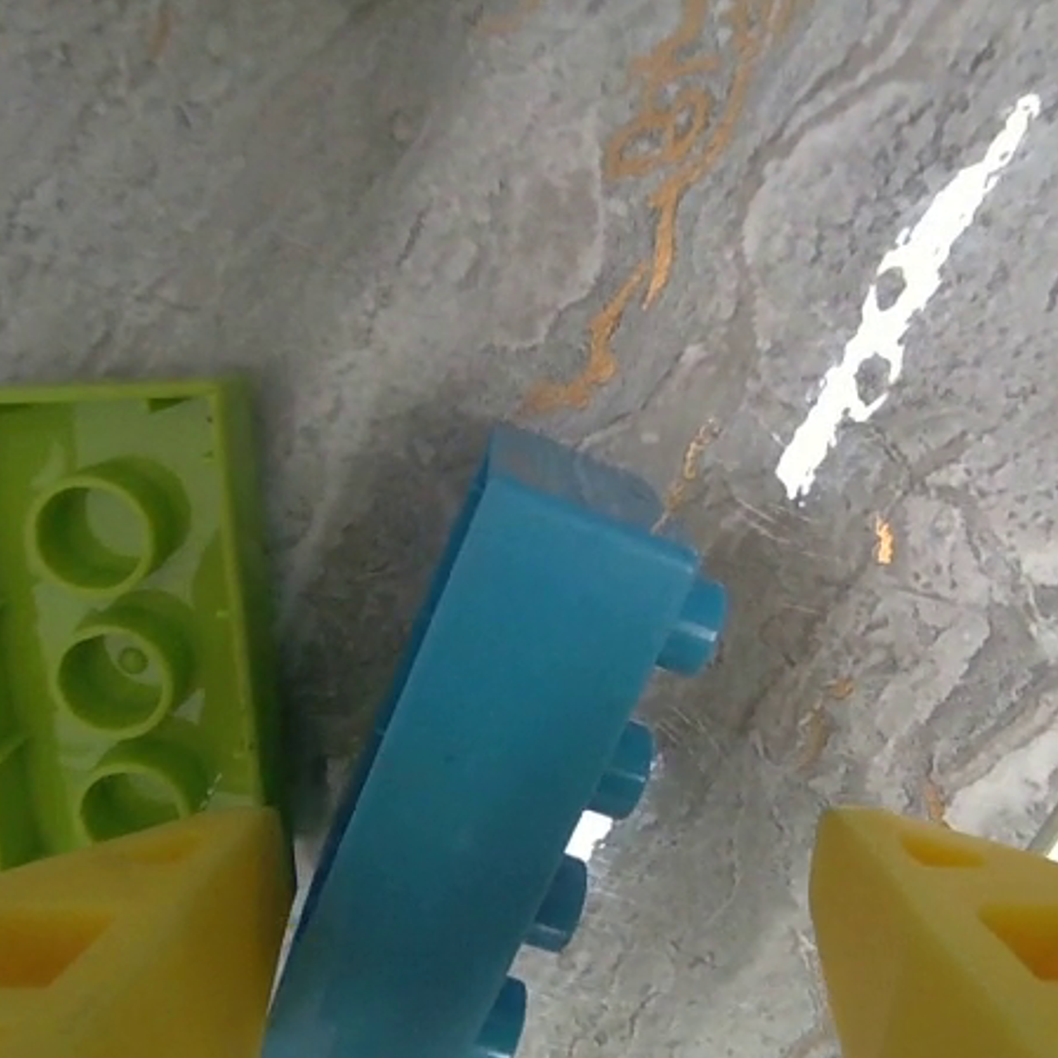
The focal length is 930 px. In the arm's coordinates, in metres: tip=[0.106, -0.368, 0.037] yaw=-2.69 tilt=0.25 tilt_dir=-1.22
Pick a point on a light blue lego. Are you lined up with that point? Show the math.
Light blue lego: at (550, 620)
Where the gripper would land: (549, 858)
Error right in the picture ≈ 0.000 m
Error up in the picture ≈ 0.028 m
Picture right, in the arm's axes = (cos(yaw), sin(yaw)) = (cos(-2.69), sin(-2.69)) = (-0.900, -0.436)
Picture up, in the arm's axes = (-sin(yaw), cos(yaw)) = (0.436, -0.900)
Move = error right * picture right + error up * picture up = 0.000 * (-0.900, -0.436) + 0.028 * (0.436, -0.900) = (0.012, -0.025) m
Goal = tip + move = (0.106, -0.368) + (0.012, -0.025) = (0.118, -0.393) m
Distance to move = sqrt(0.012^2 + (-0.025)^2) = 0.028 m
Lined up (within 0.02 m)? 0.028 >= 0.02, so no
